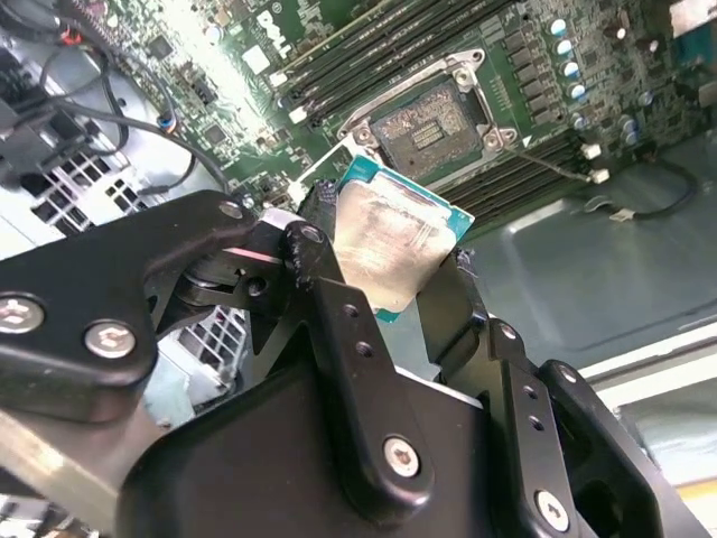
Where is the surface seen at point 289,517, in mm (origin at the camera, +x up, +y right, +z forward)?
(-31, -8, 55)

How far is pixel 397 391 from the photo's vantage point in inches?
2.89

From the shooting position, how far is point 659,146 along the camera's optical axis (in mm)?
293

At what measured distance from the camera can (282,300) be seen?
0.361 feet

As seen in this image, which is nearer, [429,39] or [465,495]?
[465,495]

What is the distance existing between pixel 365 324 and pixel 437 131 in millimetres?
232

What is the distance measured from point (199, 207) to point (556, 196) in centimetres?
28.3

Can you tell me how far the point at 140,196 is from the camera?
331mm

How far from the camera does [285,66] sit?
0.874 feet

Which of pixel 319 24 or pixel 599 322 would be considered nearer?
pixel 599 322

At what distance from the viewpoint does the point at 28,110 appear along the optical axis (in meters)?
0.224

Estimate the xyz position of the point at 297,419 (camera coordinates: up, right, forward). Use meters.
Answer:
(-0.023, -0.009, 0.068)

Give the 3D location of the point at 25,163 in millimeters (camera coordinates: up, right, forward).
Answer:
(55, -174, 231)

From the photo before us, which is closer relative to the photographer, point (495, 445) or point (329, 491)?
point (329, 491)

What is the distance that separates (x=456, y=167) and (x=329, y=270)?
22.6 centimetres

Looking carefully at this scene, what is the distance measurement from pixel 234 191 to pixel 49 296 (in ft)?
0.883

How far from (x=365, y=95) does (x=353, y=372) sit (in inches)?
9.51

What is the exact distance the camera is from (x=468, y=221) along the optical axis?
14.5 cm

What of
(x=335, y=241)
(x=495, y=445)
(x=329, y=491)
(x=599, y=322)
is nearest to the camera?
(x=329, y=491)

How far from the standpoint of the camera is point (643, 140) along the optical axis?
0.291m

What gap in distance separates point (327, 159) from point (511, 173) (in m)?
0.127

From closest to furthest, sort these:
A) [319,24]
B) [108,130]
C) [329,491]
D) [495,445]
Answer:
[329,491], [495,445], [319,24], [108,130]

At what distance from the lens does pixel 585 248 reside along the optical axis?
279 millimetres
